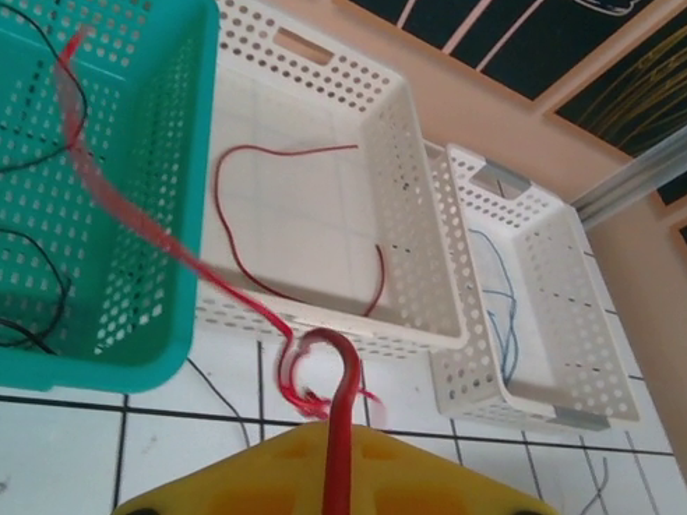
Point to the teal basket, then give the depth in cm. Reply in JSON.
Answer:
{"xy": [180, 191], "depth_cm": 33.8}

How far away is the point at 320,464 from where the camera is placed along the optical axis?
7.7cm

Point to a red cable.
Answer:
[337, 471]

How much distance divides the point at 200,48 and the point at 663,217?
2.479 feet

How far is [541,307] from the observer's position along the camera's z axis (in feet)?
2.251

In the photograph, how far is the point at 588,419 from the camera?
50.1cm

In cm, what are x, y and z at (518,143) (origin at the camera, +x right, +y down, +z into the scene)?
(25.3, -16.6, 80.3)

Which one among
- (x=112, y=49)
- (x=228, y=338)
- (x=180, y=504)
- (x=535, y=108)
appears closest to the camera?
(x=180, y=504)

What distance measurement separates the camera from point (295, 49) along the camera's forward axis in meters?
0.574

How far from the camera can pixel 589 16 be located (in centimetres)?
63.1

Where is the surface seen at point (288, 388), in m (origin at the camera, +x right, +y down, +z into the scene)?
(-0.043, 0.101, 0.424)

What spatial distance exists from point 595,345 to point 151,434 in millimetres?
481

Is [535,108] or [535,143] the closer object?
[535,108]

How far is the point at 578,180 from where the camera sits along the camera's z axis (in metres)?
0.901

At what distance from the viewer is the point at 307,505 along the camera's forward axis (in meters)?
0.067

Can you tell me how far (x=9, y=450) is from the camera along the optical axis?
304 mm

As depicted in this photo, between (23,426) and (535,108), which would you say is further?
(535,108)

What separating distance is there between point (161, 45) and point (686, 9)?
58.8 centimetres

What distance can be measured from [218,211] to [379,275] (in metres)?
0.175
